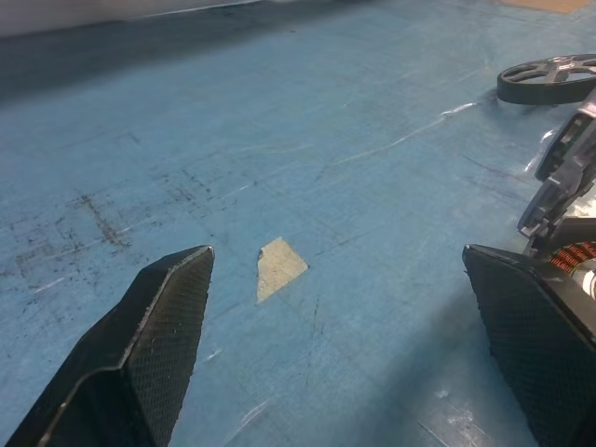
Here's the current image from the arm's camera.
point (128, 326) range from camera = 0.065 m
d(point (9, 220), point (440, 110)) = 0.290 m
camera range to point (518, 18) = 0.483 m
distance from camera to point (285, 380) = 0.127 m
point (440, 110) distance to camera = 0.283 m
